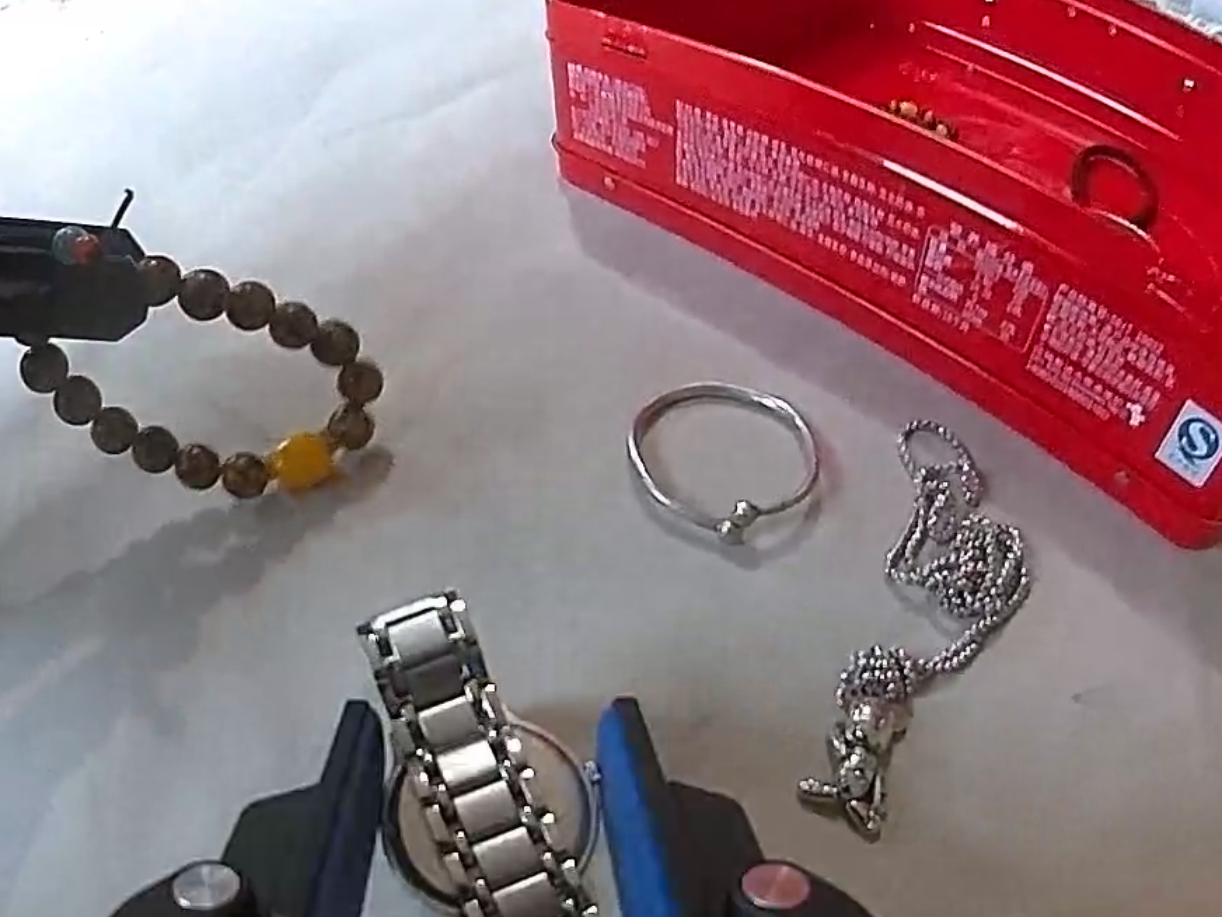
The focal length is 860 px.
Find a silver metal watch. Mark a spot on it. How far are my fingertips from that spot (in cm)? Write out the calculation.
Where the fingertips would meet: at (500, 754), depth ≈ 12.9 cm
Silver metal watch: at (515, 874), depth ≈ 10.1 cm
Forward = object depth − fingertip depth = 10.1 − 12.9 = -2.8 cm
Right of the fingertips ≈ 0.2 cm
Down from the fingertips ≈ 0.8 cm
Straight-line distance = √(forward² + right² + down²) = √((-2.8)² + 0.2² + 0.8²) = 2.9 cm
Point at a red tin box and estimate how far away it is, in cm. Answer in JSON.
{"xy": [1121, 254], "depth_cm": 14.3}
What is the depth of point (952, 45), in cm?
32.4
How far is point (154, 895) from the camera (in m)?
0.07
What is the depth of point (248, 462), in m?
0.20
